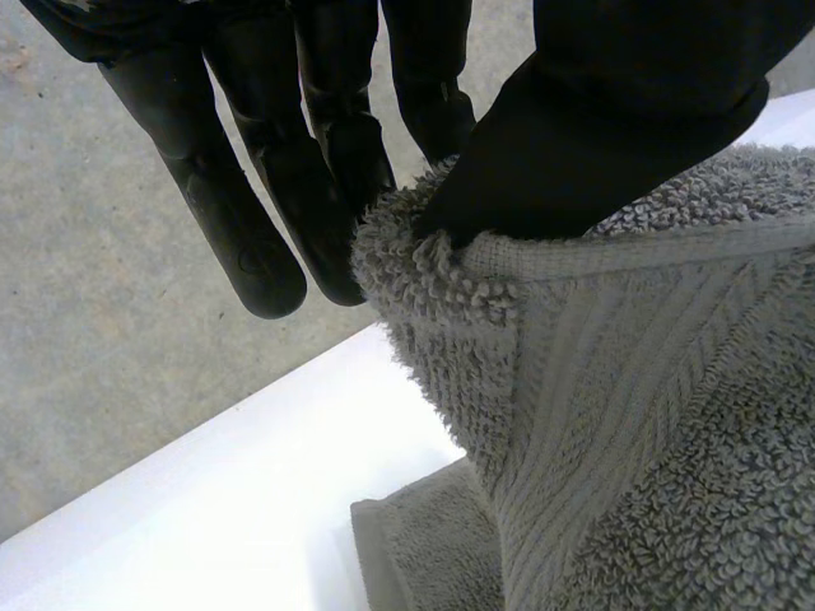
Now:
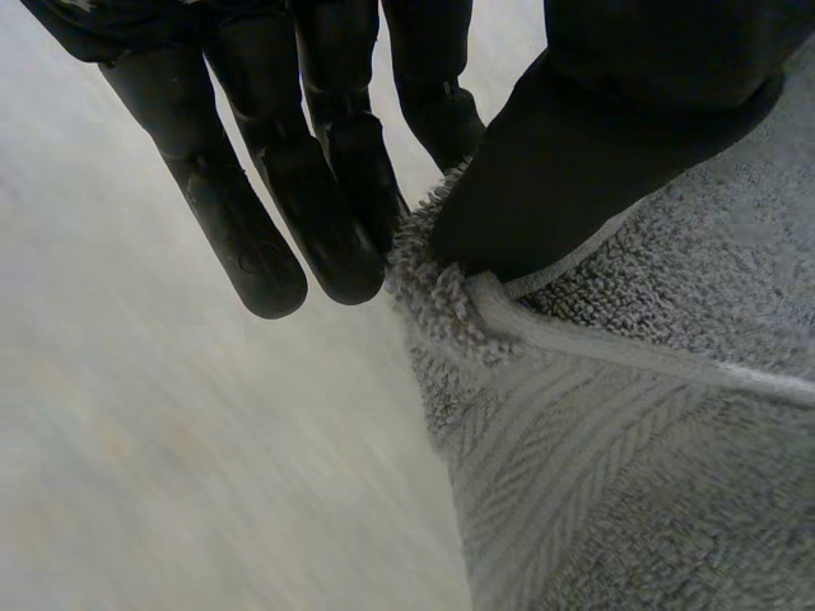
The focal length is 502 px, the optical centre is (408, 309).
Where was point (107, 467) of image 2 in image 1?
out of view
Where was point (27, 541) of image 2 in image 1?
out of view
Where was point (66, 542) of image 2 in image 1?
out of view
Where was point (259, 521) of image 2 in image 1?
[118, 176]
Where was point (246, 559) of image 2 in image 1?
[105, 208]
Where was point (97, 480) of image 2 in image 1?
out of view
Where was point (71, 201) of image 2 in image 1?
out of view
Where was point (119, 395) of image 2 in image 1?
out of view
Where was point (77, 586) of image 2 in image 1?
out of view
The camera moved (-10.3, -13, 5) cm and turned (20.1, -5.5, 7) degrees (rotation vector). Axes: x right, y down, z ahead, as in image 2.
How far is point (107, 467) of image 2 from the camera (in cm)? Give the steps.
Match in image 1: out of view, so can't triangulate
Estimated depth ≈ 48.3 cm
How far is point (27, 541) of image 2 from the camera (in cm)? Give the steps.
Match in image 1: out of view, so can't triangulate
Estimated depth ≈ 45.4 cm
